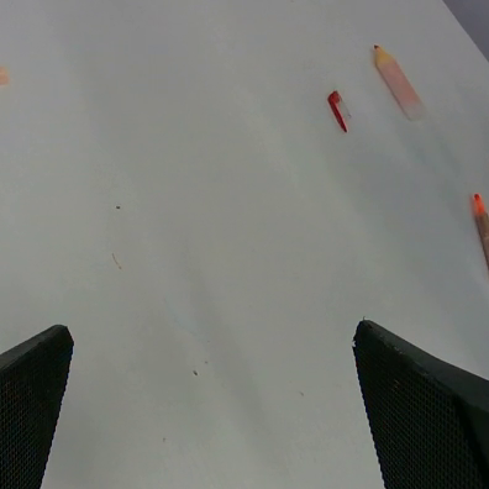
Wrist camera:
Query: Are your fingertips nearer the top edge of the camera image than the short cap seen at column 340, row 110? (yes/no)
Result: No.
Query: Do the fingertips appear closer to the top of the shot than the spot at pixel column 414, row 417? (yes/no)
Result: Yes.
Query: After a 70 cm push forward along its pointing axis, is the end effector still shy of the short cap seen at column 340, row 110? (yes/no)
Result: No.
